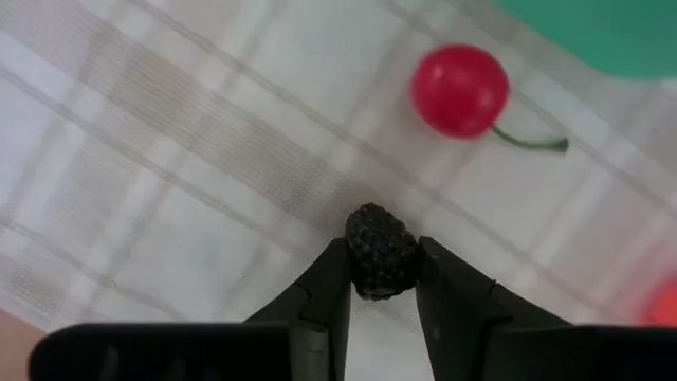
**Question:** How wide is the red cherry at column 459, row 80 from the gripper's point of view? Reply in plain English.
**Answer:** About 2.4 centimetres, judging by the image.

**Question:** Camera distance of the dark bumpy blackberry? Reply in plain English.
**Answer:** Looks like 9.7 centimetres.

**Question:** How far would I have to move to get from the red cherry at column 459, row 80 to the dark bumpy blackberry at column 382, row 243 in a straight line? Reply in plain English.
**Answer:** My estimate is 4.8 centimetres.

